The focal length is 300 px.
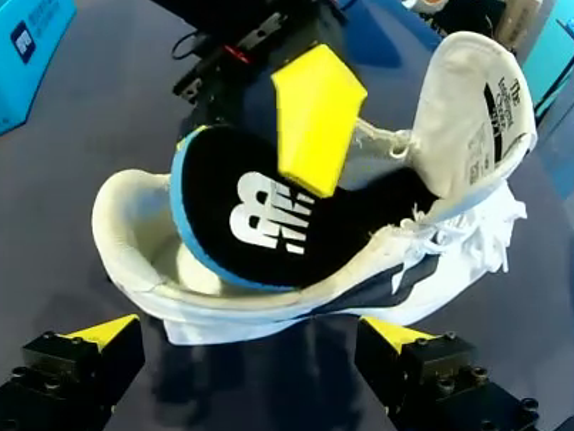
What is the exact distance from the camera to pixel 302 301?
0.113 meters

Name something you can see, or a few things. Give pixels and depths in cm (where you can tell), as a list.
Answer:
- black insole (218, 179)
- tongue (482, 114): 10.1 cm

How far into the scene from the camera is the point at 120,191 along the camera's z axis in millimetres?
99

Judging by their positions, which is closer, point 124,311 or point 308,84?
point 308,84

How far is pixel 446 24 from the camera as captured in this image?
1.763 m

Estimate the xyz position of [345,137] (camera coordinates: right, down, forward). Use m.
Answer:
(0.018, -0.023, 0.089)

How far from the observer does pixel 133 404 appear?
6.19 inches

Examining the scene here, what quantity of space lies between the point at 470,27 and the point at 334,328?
2594 millimetres

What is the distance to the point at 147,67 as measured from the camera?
30.6 cm

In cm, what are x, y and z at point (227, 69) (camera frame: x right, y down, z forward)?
(-3.0, -7.7, 14.2)

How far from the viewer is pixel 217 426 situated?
0.160m

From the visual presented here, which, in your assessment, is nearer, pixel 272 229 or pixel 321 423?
pixel 272 229

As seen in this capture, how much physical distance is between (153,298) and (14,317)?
191 millimetres

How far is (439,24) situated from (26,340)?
2.421m

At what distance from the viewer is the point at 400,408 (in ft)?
0.235

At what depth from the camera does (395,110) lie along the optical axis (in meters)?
0.298

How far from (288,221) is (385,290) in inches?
2.84

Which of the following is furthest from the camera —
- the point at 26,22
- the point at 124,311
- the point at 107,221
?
the point at 26,22
